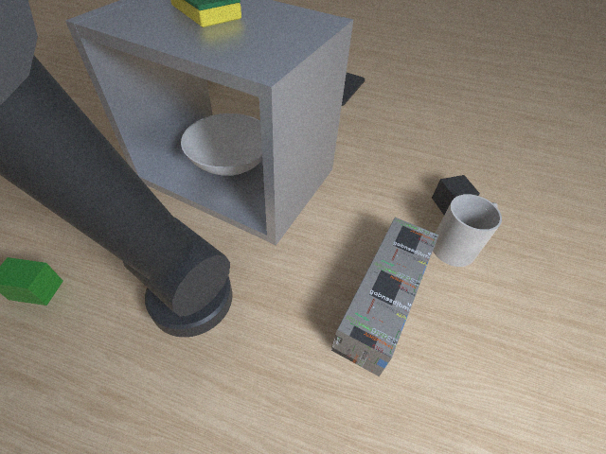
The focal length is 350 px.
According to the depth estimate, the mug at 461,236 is 21 inches from the camera.
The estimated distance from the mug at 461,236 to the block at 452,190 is 5 inches.
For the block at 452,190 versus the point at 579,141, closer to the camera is the block at 452,190.
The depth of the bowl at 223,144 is 29 inches.
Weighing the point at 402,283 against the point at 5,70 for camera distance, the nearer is the point at 5,70.
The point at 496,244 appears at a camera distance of 24 inches.
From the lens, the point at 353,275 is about 22 inches away.
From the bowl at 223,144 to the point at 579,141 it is 33 inches.
